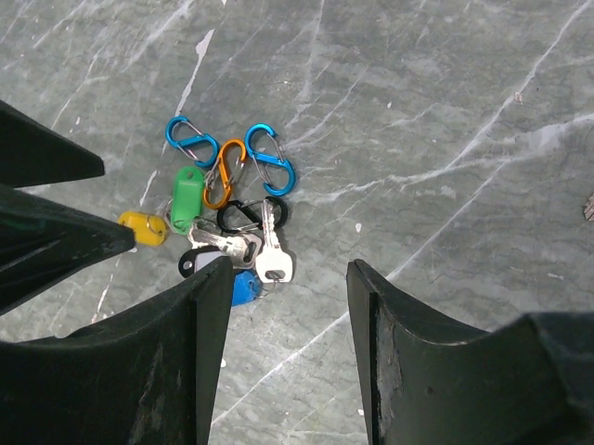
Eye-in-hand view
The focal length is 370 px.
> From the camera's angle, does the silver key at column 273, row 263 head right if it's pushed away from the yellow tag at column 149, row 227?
Yes
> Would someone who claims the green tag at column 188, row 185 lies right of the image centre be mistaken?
Yes
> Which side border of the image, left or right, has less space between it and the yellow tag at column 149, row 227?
Left
